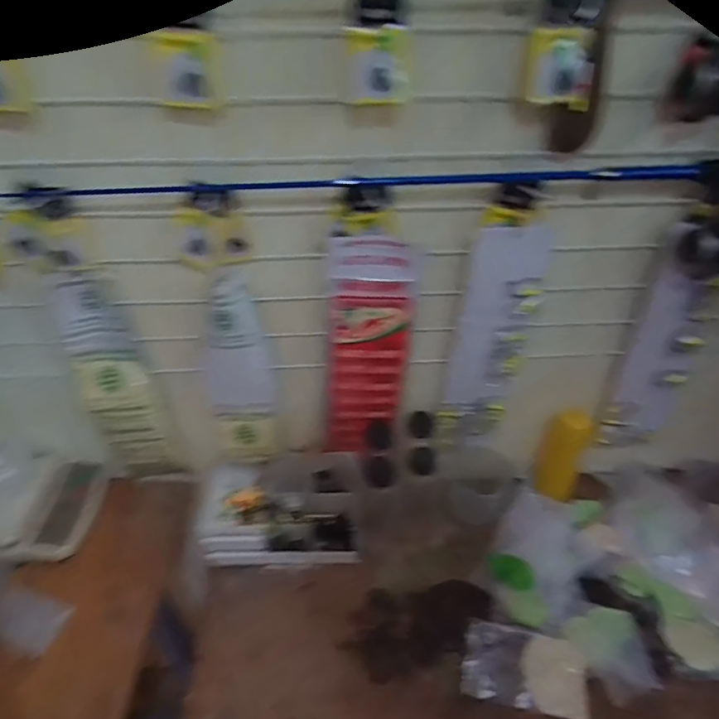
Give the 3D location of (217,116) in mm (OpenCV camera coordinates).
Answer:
(-142, -243, 527)

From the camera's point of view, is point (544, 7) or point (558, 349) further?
point (558, 349)

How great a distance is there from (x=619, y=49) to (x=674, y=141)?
0.126 metres

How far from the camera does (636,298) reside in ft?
2.273

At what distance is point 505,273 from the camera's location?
0.657 m

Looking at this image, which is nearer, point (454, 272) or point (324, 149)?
point (324, 149)

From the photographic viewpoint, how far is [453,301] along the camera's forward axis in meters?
0.675

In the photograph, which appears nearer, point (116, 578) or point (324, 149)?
point (324, 149)

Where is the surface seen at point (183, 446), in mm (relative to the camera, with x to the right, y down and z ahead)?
(-270, 134, 807)

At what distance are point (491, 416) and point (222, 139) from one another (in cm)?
54.8

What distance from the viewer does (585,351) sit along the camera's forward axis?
73.5cm

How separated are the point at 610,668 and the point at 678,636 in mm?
122

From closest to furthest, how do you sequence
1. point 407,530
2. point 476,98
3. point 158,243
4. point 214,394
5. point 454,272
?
point 476,98 → point 158,243 → point 454,272 → point 214,394 → point 407,530

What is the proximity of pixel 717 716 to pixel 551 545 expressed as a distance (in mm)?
275

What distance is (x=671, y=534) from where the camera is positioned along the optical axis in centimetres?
80.8

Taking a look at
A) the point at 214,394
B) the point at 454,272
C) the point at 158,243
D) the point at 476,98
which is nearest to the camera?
the point at 476,98

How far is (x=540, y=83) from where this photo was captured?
51.7 cm

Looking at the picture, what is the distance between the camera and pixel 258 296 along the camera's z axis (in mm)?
666

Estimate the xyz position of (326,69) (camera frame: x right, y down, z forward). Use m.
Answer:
(-0.031, -0.275, 0.499)

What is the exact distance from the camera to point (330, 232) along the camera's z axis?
0.605 metres

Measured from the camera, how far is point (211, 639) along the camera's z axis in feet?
2.352

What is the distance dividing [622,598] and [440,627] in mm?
279

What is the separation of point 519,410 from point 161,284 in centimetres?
55.4
